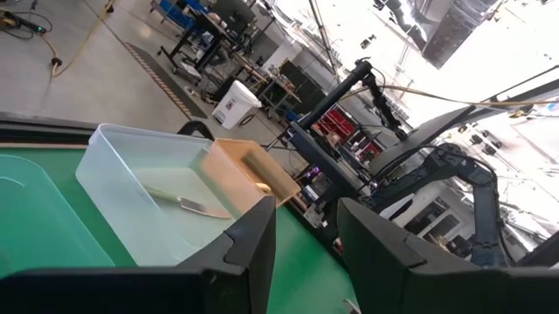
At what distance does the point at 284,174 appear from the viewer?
2.722ft

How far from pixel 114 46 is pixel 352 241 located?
4.113 meters

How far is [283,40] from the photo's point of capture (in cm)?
515.1

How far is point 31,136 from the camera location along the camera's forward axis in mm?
321

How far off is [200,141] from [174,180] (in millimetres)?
89

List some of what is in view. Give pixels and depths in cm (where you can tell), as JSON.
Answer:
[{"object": "knife", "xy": [185, 202], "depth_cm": 44.4}, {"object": "clear tray", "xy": [132, 178]}]

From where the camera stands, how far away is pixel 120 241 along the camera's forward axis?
0.304 metres

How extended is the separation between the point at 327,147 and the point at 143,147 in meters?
1.027

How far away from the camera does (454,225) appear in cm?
385.6

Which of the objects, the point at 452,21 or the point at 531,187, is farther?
the point at 531,187

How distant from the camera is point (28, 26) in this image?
2314 millimetres

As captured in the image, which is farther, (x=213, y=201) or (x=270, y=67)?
(x=270, y=67)

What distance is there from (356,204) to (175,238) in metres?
0.228

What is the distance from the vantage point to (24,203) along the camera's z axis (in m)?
0.219

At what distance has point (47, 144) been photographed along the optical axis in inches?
13.08

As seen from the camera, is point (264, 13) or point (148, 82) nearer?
point (148, 82)

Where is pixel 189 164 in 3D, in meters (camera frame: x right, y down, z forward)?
(-0.178, 0.009, 0.543)

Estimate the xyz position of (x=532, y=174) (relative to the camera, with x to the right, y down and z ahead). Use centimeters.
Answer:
(348.4, 20.9, 389.7)
